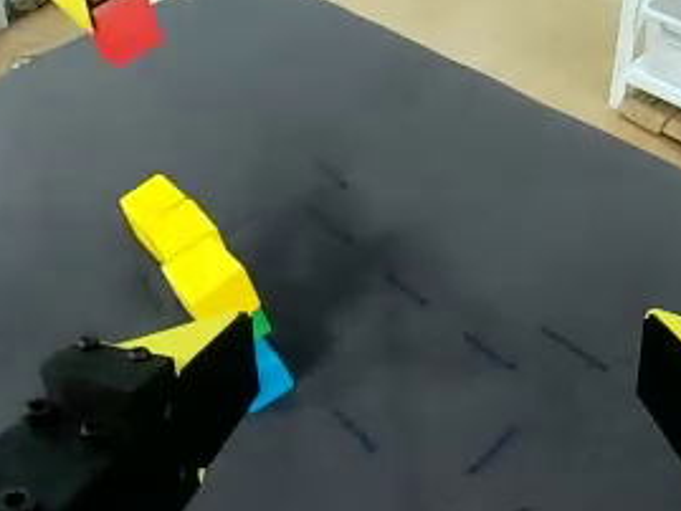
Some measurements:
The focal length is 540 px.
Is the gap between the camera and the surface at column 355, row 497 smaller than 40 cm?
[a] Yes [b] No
a
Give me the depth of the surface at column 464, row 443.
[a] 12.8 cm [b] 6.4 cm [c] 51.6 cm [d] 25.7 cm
d
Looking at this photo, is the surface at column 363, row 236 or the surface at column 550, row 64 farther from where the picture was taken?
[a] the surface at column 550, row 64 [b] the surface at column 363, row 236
a
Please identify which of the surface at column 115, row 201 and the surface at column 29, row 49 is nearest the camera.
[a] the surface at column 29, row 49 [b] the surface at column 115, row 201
b
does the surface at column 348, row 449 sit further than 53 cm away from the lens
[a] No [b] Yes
a
